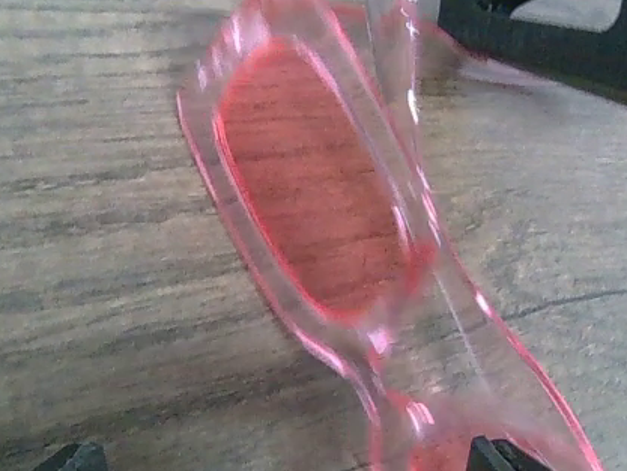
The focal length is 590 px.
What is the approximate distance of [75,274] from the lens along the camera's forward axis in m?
0.106

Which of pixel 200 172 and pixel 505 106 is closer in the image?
pixel 200 172

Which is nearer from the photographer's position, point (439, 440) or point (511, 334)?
point (439, 440)

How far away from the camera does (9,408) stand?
0.094m

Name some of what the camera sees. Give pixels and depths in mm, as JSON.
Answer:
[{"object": "sunglasses", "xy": [316, 182], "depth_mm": 138}]

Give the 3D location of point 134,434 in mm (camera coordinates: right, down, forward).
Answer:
(-32, 35, 102)

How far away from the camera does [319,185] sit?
0.138 meters

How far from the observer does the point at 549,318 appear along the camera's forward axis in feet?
0.517

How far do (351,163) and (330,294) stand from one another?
0.113 feet

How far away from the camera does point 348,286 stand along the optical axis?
0.435ft

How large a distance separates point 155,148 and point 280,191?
0.094 ft

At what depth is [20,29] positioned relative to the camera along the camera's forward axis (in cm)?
11.8

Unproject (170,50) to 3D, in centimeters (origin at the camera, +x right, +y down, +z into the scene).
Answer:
(-3.2, -4.1, 13.3)

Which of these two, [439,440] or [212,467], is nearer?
[212,467]

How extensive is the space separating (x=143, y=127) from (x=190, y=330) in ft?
0.144

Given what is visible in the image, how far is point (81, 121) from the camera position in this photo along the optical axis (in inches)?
4.62

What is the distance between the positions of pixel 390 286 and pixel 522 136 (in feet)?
0.237

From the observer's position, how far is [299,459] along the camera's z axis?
114mm
